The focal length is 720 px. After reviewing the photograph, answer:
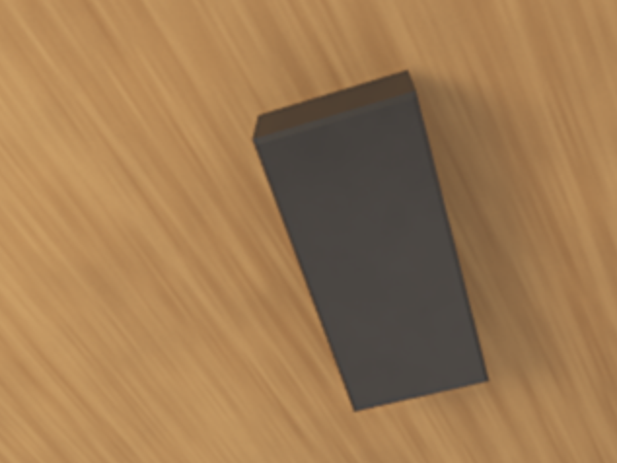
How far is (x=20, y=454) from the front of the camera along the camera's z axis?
0.294 m

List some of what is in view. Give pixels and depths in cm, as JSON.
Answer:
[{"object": "block", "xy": [372, 240], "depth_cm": 21.7}]

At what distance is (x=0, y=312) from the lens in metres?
0.262

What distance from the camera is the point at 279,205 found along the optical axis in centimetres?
21.2

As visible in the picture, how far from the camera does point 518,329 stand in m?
0.261

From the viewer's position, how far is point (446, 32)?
0.212 m
